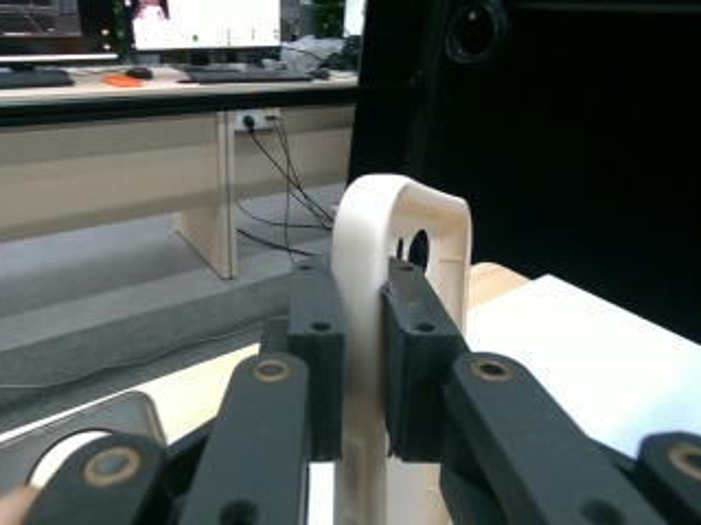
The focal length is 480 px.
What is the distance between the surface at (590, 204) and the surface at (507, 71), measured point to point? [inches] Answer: I'd say 15.7 in.
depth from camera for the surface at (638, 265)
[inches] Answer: 43.7 in.
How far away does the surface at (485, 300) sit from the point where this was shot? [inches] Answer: The surface at (485, 300) sits about 25.7 in away.
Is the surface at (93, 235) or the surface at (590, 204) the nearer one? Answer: The surface at (590, 204) is nearer.
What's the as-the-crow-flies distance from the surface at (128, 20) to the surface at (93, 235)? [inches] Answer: Just about 39.1 in.
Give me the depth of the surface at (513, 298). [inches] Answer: About 24.6 in from the camera.
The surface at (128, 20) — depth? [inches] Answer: The surface at (128, 20) sits about 61.7 in away.
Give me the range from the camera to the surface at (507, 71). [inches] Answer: That's 49.1 in.
